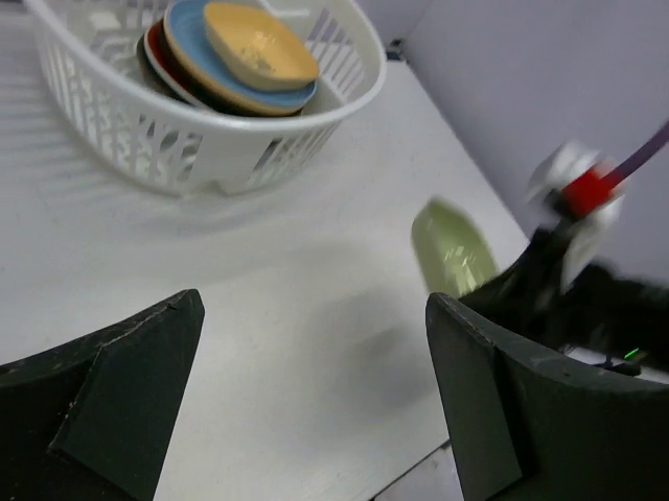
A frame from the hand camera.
### How much more depth does point x=205, y=25 have than point x=598, y=216?
Around 26.6 centimeters

### Tell me the distance from the viewpoint to point x=276, y=323.
Around 47.1 centimeters

### does point x=132, y=123 sit further than 18 centimeters away from the lens
Yes

### i need the depth for point x=444, y=224
Around 43.5 centimeters

